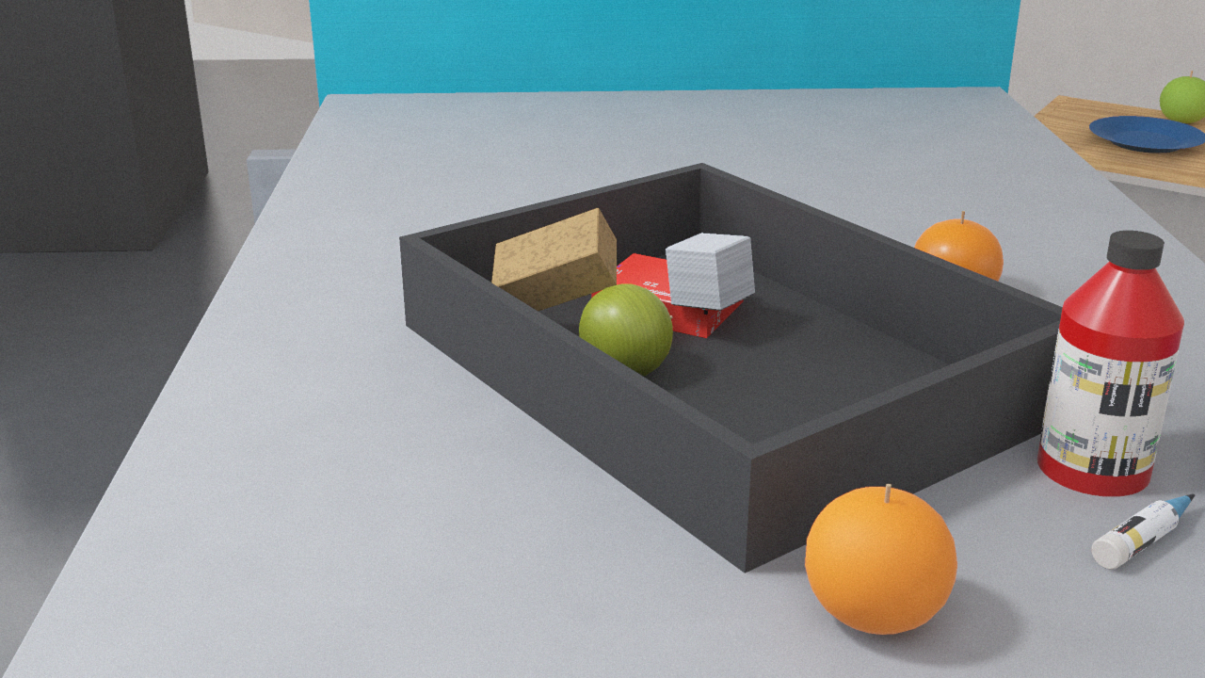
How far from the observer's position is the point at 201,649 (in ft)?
2.22

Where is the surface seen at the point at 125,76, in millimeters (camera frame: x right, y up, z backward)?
(-1178, 648, -3224)

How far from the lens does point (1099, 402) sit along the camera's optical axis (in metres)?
0.78

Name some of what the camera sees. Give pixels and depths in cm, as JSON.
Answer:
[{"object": "box", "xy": [558, 261], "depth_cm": 91.8}, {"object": "marker", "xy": [1139, 532], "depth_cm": 74.2}]

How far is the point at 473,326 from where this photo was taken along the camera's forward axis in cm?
93.1

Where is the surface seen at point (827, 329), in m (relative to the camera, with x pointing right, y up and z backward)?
(0.174, 0.008, -1.013)

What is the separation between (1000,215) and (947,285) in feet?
1.11

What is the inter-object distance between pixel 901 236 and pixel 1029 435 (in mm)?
364

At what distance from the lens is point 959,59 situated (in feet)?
5.37

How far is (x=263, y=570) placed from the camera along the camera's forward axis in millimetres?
738

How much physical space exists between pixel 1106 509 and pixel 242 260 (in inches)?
28.99

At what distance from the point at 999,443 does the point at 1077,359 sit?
9.0cm

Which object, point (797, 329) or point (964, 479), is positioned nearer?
point (964, 479)

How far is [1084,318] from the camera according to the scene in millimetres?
773

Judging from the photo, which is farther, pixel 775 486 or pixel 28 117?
pixel 28 117

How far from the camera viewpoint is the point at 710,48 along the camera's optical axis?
5.309 feet

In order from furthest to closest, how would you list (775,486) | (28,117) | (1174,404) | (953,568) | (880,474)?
1. (28,117)
2. (1174,404)
3. (880,474)
4. (775,486)
5. (953,568)

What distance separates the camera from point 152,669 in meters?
0.66
